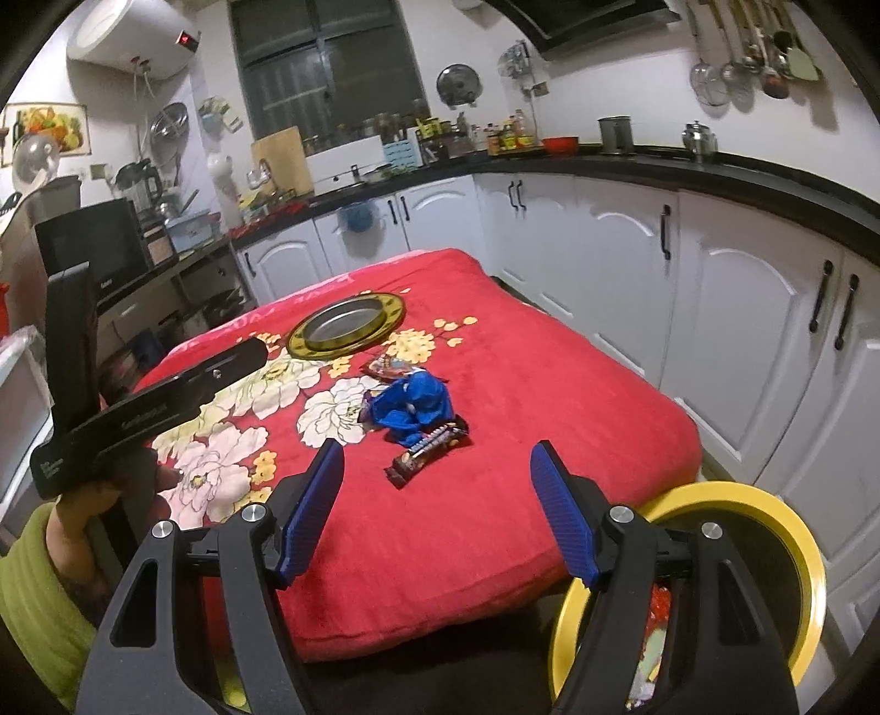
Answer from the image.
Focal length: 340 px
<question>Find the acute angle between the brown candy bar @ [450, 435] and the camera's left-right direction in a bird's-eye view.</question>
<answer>36 deg</answer>
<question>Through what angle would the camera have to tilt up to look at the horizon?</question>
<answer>35 deg</answer>
